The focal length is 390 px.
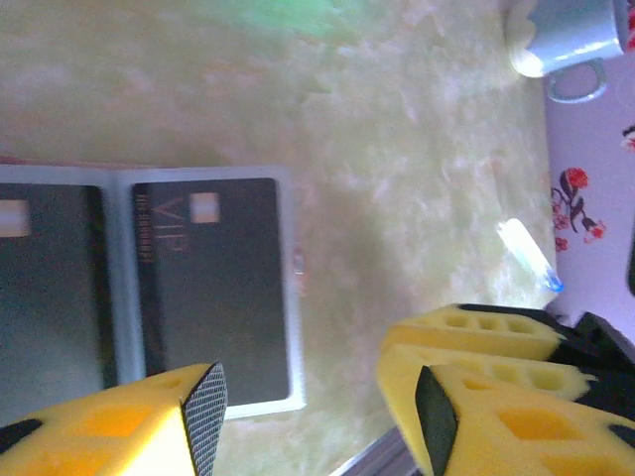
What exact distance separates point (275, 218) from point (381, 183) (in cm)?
12.8

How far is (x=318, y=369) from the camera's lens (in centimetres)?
21.5

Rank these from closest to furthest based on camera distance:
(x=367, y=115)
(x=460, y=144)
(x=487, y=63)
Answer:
(x=367, y=115)
(x=460, y=144)
(x=487, y=63)

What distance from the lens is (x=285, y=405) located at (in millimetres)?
150

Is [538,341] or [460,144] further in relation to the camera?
[460,144]

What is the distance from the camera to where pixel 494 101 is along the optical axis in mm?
393

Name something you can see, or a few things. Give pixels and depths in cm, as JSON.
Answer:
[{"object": "VIP card", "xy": [214, 289], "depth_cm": 14.5}]

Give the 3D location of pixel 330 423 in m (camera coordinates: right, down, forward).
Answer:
(0.008, 0.106, 0.220)

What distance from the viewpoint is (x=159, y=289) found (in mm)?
143

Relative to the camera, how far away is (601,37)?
0.363 metres

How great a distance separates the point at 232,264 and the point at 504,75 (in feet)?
1.310

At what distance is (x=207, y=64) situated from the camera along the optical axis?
0.571 feet

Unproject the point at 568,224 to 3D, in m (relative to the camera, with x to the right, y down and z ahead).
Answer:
(0.351, -0.018, 0.542)

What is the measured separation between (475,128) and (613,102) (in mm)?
269

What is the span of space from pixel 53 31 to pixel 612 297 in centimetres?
63.9

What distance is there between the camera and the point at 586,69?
400 mm

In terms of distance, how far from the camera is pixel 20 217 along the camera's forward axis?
116mm

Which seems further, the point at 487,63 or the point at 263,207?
the point at 487,63
